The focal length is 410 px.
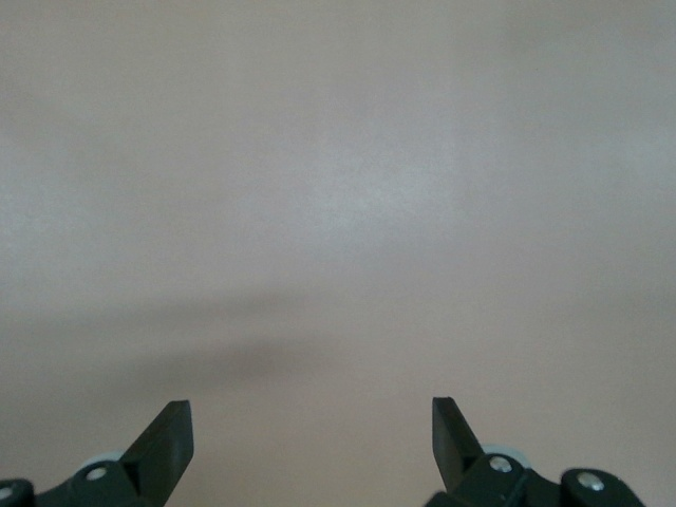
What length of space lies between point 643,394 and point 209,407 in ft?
2.15

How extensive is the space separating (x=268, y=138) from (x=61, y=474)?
1.805 ft

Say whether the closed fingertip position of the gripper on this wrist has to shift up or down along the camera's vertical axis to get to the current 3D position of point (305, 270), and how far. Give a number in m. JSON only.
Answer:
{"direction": "up", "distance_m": 0.037}

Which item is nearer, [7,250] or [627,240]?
[7,250]

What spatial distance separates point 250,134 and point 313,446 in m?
0.45

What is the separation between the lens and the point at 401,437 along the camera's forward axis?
60.1cm

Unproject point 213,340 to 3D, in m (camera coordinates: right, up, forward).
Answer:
(-0.178, -0.120, 0.574)

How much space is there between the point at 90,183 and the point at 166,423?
0.53m

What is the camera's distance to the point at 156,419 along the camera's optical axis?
0.14m

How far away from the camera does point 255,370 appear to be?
58.0 centimetres

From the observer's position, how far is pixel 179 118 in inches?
22.02

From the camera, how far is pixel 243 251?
0.57 metres

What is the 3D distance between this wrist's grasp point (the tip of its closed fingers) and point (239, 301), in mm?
432

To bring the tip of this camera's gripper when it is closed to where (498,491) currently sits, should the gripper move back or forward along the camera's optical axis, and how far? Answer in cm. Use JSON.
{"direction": "back", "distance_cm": 7.0}

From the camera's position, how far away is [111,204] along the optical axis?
0.56 meters

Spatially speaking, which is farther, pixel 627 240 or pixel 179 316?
pixel 627 240

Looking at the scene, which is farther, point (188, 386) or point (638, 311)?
point (638, 311)

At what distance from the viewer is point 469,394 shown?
1.987 ft

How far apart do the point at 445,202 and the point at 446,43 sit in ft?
0.74

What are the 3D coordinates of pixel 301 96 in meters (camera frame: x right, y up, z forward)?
(-0.055, 0.222, 0.570)

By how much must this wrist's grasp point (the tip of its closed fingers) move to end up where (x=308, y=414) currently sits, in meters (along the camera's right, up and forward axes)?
(-0.035, -0.170, 0.425)

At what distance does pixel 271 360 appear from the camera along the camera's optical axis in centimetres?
58.2

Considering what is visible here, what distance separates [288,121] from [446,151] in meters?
0.23

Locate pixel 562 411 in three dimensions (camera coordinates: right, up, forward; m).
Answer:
(0.338, -0.238, 0.618)

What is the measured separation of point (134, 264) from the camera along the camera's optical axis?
1.845 feet
